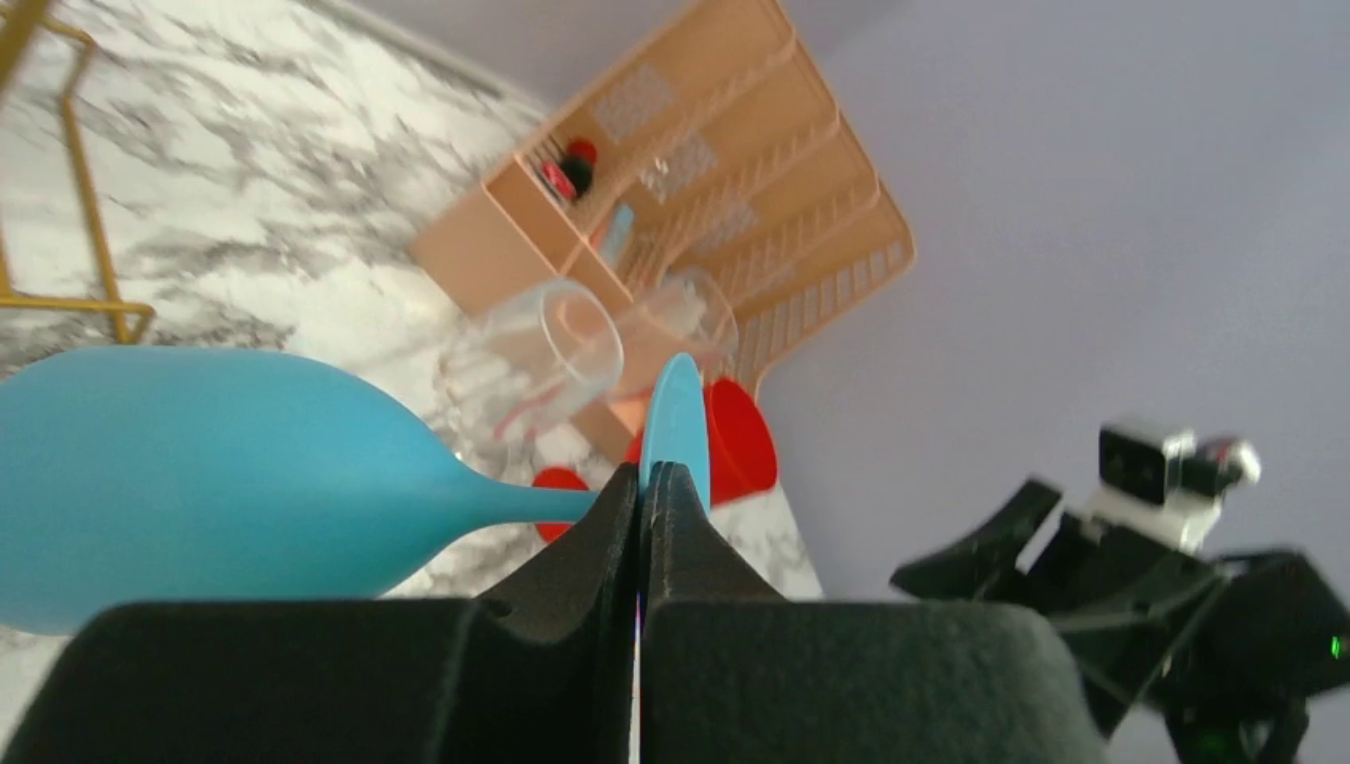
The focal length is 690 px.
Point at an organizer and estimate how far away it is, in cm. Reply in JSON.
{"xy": [733, 163], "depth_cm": 74.4}
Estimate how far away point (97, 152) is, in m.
0.359
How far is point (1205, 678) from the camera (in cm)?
35.1
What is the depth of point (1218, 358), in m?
0.696
